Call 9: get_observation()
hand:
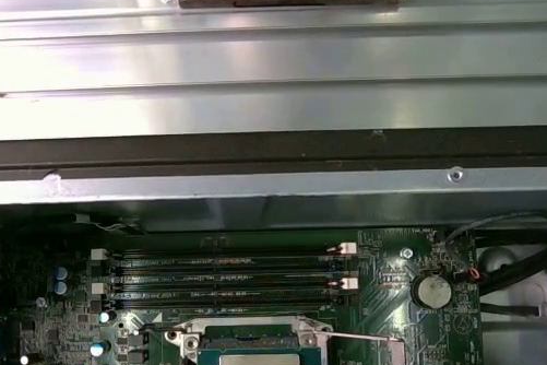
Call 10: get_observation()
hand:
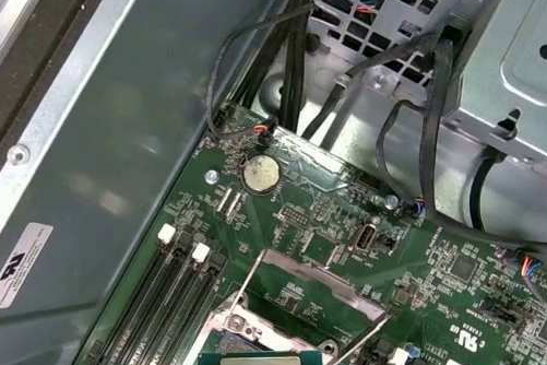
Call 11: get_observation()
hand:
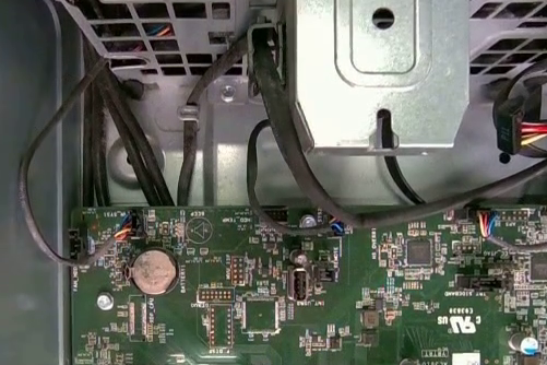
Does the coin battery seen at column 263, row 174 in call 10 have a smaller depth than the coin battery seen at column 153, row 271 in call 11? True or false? false
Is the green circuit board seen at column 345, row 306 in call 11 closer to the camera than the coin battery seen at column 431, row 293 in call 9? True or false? true
